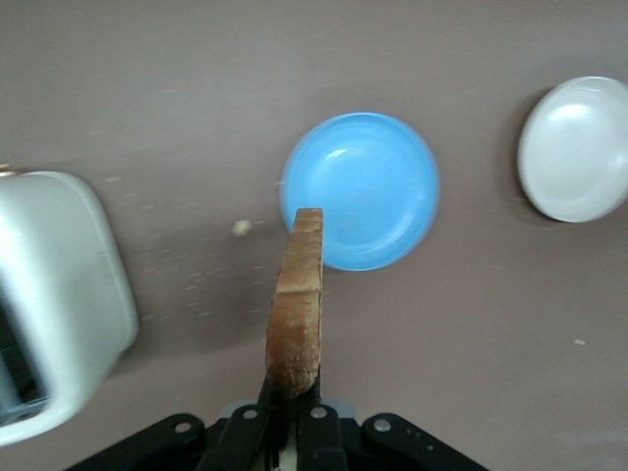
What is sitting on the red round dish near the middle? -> The round dish near the middle is blue, not red, and nothing seems to be sitting on it.
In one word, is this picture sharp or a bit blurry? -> Blurry
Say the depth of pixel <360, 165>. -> 19.1 inches
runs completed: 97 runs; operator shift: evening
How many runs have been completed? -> 97 runs have been completed.
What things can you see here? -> There is a slice of bread in a black gripper, a blue plate, a white dish, part of a white toaster and some crumbs on a table.
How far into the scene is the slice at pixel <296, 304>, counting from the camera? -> 5.9 inches
